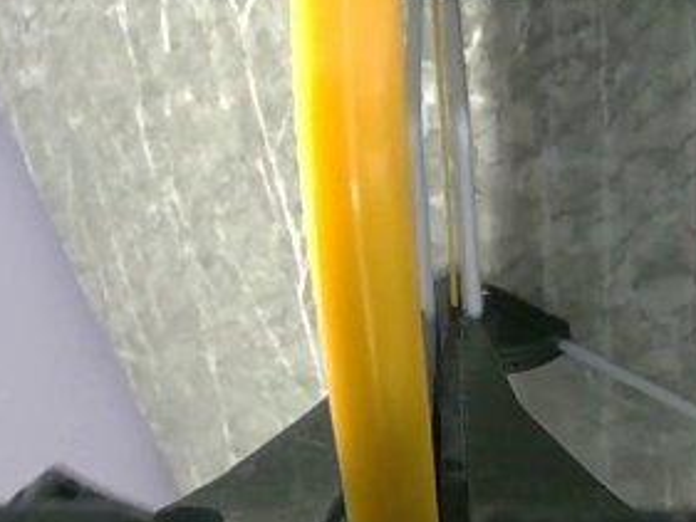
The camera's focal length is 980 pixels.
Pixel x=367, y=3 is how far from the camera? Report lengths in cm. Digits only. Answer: 6.2
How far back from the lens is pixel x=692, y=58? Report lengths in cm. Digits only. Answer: 28.1
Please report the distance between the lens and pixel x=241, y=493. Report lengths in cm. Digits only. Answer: 8.4
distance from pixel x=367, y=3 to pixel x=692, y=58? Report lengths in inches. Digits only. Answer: 9.7
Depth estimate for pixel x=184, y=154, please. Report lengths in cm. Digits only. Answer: 57.6
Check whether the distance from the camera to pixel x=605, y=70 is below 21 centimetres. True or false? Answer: False
